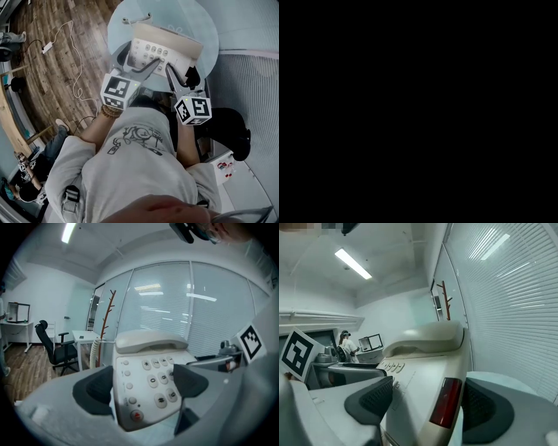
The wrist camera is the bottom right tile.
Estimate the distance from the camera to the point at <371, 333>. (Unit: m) 3.19 metres
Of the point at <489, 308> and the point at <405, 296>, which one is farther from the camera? The point at <405, 296>
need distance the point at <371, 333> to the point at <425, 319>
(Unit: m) 2.09 metres
